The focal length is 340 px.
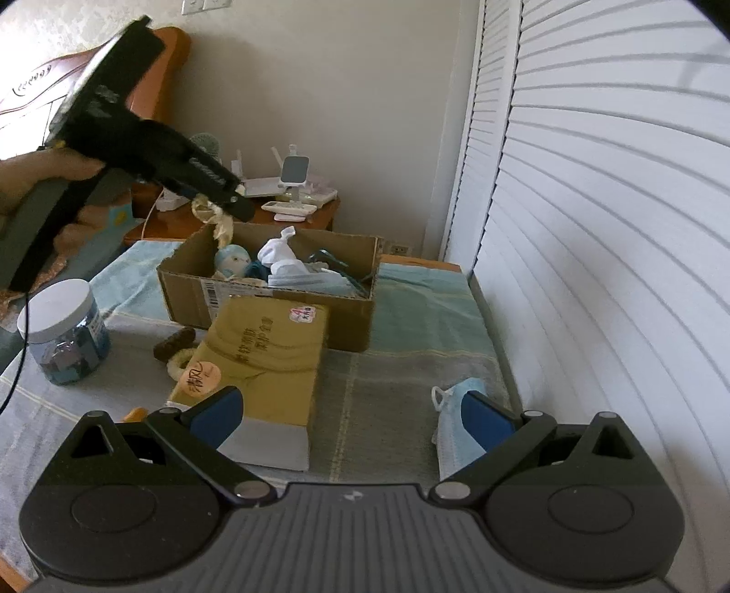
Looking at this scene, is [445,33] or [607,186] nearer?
[607,186]

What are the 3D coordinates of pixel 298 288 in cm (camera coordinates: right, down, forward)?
(-5.5, -2.5, 32.4)

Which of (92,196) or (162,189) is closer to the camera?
(92,196)

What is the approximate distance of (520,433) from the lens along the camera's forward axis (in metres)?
0.076

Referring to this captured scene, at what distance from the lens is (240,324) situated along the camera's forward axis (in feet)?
0.850

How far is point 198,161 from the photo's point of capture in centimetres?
18.2

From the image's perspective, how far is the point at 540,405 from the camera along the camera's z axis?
0.859ft

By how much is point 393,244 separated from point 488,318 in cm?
67.1

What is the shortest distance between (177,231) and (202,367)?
1.993 ft

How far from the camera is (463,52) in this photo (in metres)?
0.681

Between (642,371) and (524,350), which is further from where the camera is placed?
(524,350)

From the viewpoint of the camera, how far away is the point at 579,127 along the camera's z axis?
21.5 centimetres

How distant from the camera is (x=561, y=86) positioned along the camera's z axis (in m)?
0.235

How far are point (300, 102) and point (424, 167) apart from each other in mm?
409

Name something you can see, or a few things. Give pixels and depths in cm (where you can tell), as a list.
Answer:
- yellow carton (265,347): 24.0 cm
- blue face mask (456,437): 22.4 cm
- small doll (232,262): 36.8 cm
- white cloth (277,250): 37.1 cm
- white-lidded jar (64,337): 23.2 cm
- cream ring (179,366)

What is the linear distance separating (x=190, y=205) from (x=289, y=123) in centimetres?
37.0

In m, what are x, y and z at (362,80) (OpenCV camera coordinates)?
(0.020, -0.648, 0.783)

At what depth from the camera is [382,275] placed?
45.8 centimetres
